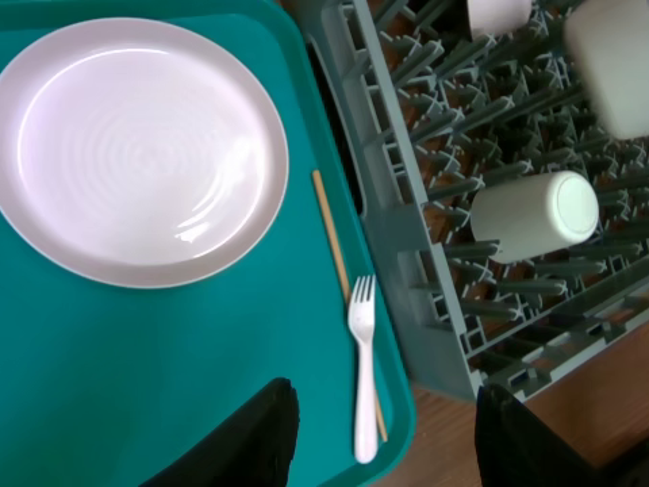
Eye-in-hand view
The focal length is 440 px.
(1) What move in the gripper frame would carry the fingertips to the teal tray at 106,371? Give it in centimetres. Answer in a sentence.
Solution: The gripper should go 19.3 centimetres to the left, 13.8 centimetres down and 15.9 centimetres forward.
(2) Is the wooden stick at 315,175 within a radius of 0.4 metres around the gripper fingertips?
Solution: Yes.
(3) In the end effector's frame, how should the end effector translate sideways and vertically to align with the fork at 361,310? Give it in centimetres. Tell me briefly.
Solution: Go 2.1 centimetres to the left and 13.7 centimetres down.
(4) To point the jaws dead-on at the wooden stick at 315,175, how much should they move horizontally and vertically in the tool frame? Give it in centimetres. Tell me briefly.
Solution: Move 6.0 centimetres to the left and 3.8 centimetres down.
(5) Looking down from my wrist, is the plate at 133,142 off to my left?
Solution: Yes.
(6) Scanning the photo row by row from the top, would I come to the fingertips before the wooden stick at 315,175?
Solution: No.
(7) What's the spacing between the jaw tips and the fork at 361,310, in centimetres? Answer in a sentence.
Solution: From the end effector fingertips to the fork at 361,310 it is 27.1 centimetres.
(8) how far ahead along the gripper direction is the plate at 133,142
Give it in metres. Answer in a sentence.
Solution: Depth-wise, along the approach, the plate at 133,142 lies in front of the fingers by 0.238 metres.
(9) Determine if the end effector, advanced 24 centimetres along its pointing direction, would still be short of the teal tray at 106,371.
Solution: No.
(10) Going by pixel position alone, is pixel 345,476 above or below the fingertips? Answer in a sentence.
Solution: Pixel 345,476 appears below the fingertips in the camera image.
